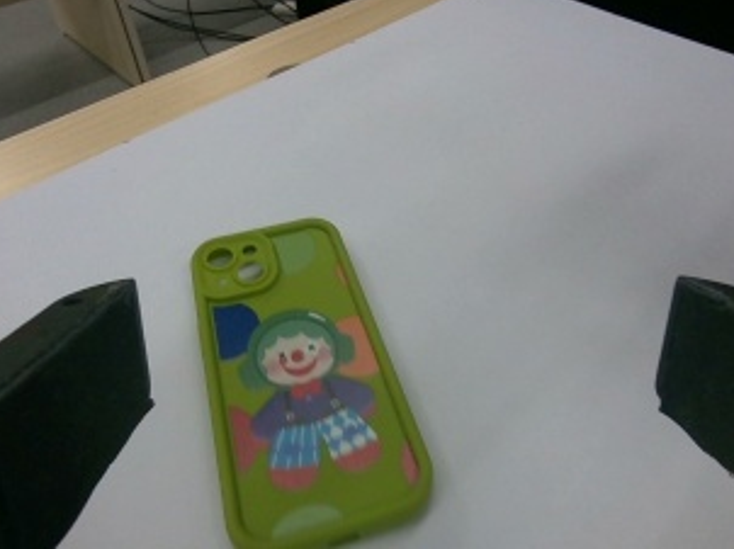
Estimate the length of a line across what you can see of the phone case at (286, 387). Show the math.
Real size ≈ 7.5 cm
Endpoints: (210, 403), (393, 366)
Size in the image = √((393 − 210)² + (403 − 366)²) = 187 px
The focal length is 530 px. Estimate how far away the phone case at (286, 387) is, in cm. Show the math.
Depth = focal length × real size / size in the image = 530 × 7.5 / 187 = 21.3 cm
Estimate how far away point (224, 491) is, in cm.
18.7
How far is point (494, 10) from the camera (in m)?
0.460
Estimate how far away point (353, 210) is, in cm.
30.6
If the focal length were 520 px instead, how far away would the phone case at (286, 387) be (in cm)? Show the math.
Depth = focal length × real size / size in the image = 520 × 7.5 / 187 = 20.9 cm
